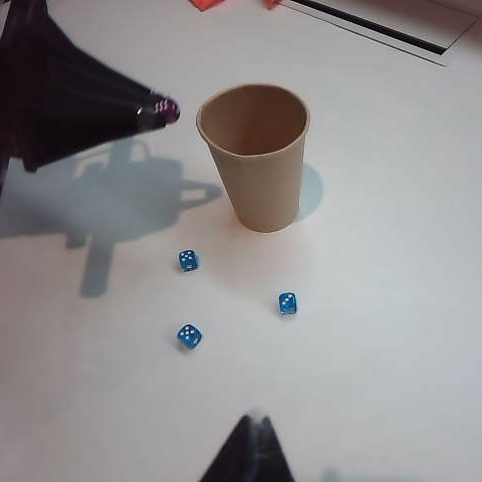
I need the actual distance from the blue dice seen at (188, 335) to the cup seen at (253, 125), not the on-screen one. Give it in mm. Close to 163 mm.
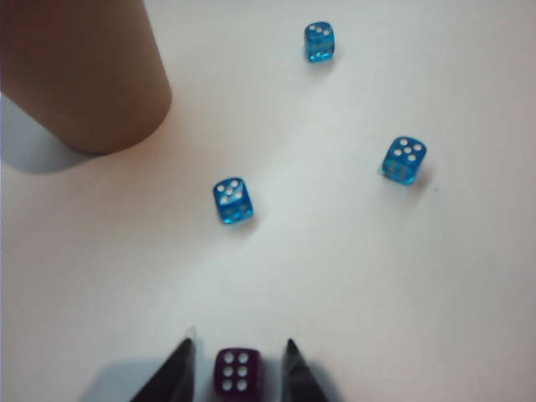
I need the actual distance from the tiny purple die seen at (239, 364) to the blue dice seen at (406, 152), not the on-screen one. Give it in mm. Close to 86 mm.
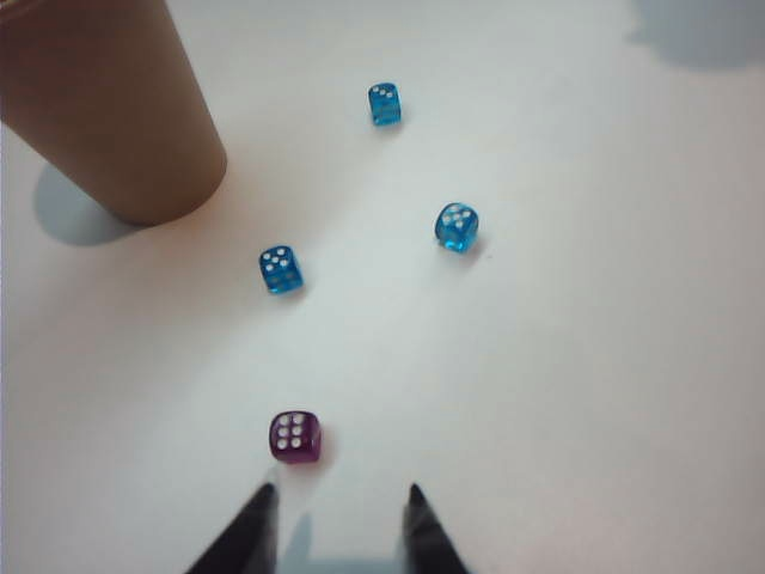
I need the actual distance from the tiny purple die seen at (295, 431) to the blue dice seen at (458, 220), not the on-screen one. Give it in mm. Close to 84 mm.
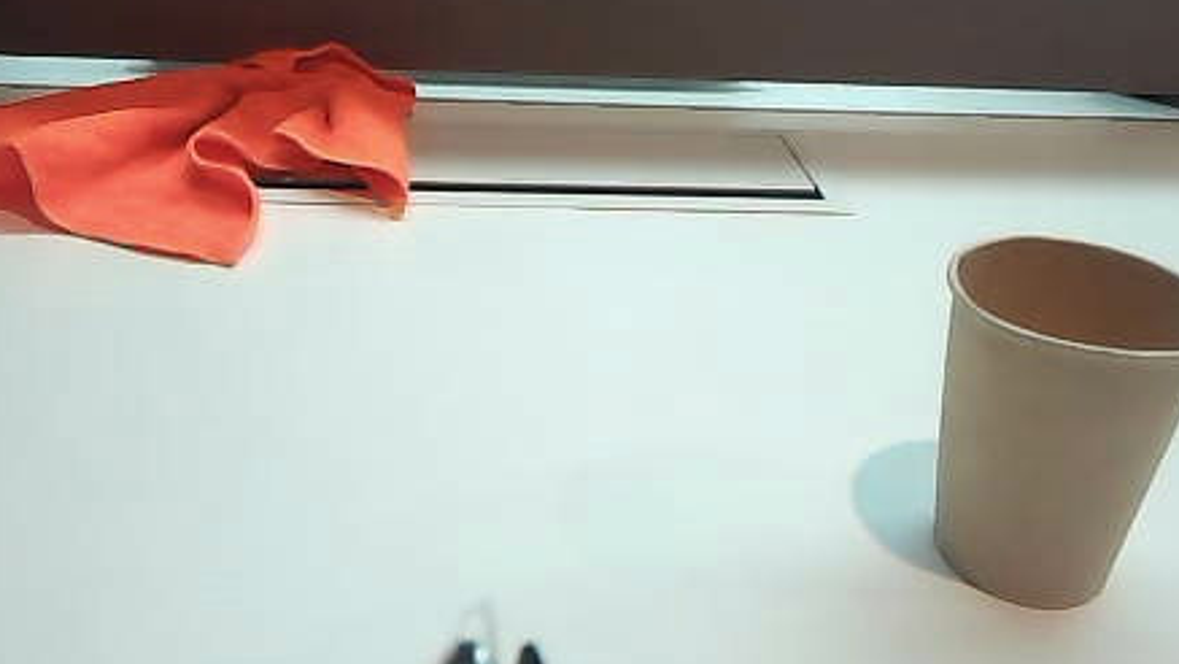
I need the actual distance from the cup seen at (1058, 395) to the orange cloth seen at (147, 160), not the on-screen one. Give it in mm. Close to 430 mm.
